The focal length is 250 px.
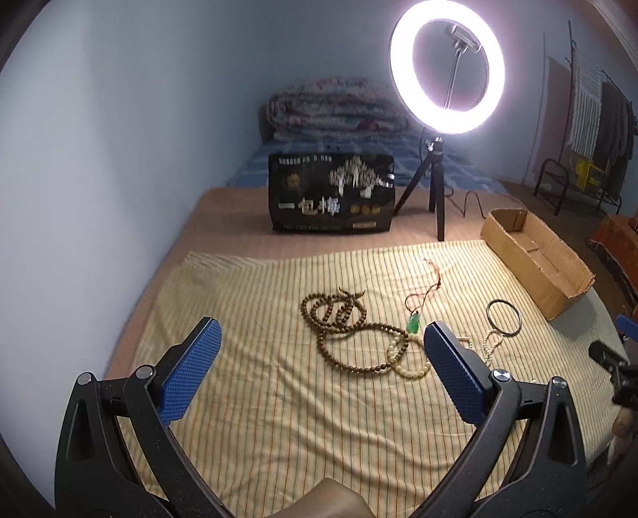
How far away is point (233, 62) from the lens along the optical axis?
0.650 m

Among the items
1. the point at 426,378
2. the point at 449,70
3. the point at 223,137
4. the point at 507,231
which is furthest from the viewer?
the point at 223,137

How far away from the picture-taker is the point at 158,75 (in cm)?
31.8

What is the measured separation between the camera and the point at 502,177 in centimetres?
165.2

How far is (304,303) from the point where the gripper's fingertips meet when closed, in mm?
212

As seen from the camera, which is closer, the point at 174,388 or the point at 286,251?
the point at 174,388

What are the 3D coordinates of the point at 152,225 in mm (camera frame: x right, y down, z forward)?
(-322, -49, 392)

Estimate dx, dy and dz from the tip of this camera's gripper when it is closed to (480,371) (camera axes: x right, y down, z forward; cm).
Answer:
(5.6, 0.7, -6.7)

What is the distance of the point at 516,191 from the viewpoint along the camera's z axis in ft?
4.945

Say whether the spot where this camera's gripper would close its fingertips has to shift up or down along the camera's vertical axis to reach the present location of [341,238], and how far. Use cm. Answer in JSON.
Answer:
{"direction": "up", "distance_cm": 6.0}

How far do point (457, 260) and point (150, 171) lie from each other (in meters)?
0.602

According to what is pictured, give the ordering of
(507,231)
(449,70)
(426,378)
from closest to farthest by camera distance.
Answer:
(426,378) < (449,70) < (507,231)

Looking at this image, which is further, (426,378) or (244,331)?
(244,331)

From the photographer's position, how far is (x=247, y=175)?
799 millimetres

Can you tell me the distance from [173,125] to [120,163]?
190mm

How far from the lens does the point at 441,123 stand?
35.9 cm

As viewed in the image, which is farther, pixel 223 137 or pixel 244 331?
pixel 223 137

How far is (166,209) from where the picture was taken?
0.438 m

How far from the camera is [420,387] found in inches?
9.34

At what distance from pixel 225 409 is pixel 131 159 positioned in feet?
1.349

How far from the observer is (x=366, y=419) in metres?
0.215

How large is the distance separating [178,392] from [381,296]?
31.8 centimetres

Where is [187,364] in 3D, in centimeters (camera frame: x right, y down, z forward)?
(-4.9, 4.2, 7.5)

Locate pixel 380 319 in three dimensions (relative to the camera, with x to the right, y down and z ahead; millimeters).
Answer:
(83, 92, 317)

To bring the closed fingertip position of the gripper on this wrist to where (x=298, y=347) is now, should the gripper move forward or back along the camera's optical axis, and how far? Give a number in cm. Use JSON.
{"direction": "forward", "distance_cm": 15.8}

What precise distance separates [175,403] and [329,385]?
0.220 m

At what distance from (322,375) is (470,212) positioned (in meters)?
0.539
